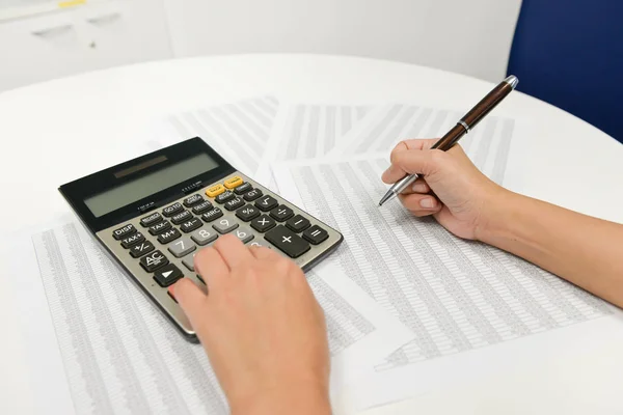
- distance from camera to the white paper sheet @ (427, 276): 457 millimeters
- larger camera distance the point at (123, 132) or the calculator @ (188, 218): the point at (123, 132)
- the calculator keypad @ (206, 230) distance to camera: 474 millimeters
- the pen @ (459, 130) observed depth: 521 millimeters
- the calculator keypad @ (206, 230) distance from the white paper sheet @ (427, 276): 139 millimeters
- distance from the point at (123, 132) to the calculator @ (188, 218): 170 millimeters
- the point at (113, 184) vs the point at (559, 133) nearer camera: the point at (113, 184)
